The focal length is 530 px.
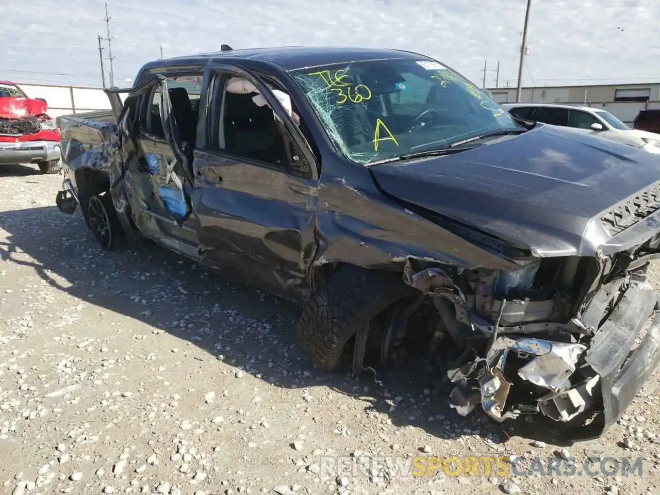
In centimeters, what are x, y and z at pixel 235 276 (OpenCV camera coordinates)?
(-70, 21, 389)

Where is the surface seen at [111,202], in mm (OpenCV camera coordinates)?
(-2364, -482, 5688)

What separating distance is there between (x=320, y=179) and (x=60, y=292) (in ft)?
10.3

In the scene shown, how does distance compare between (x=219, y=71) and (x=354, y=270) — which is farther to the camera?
(x=219, y=71)

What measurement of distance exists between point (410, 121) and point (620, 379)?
1.84 m

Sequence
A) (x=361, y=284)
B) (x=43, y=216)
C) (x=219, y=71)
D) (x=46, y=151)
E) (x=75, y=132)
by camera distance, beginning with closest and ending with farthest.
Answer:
(x=361, y=284) → (x=219, y=71) → (x=75, y=132) → (x=43, y=216) → (x=46, y=151)

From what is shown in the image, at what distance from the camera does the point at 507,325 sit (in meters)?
2.44

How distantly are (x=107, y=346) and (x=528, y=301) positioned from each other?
293 centimetres

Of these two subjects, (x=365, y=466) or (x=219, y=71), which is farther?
(x=219, y=71)

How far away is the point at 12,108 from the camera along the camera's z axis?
35.8 feet

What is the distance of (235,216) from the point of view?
357 cm

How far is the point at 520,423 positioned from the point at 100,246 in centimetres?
495

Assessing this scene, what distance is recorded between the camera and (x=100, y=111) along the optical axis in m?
6.80

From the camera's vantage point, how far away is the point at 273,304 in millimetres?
4355

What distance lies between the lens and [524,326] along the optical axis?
2441 mm

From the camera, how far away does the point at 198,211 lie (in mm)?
3900

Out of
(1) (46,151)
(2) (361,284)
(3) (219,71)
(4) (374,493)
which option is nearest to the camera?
(4) (374,493)

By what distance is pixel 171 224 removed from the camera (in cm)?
449

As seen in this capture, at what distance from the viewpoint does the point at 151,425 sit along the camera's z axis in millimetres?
2918

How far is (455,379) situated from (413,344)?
73 centimetres

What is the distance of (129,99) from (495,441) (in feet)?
13.5

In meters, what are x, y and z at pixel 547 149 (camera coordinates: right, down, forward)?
(1.27, -0.57, 3.07)
